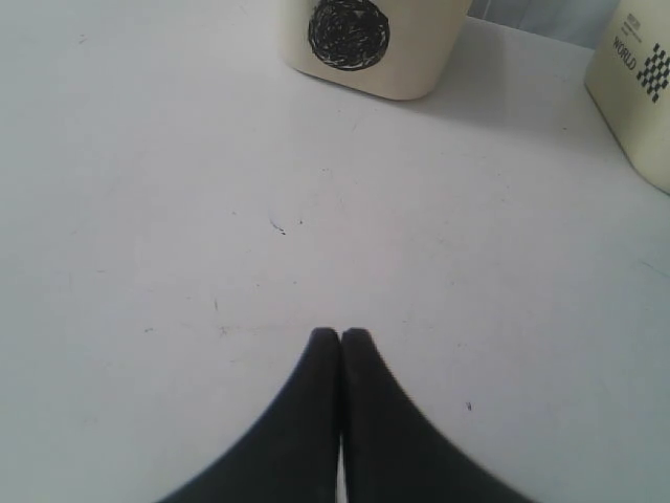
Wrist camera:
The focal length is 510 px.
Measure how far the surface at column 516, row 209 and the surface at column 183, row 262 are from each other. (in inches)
8.5
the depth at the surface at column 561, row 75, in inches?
19.8
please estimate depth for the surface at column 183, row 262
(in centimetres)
25.6
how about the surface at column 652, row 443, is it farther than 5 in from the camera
Yes.
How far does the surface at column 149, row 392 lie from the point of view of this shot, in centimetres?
20.5
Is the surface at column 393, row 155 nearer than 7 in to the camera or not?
No.
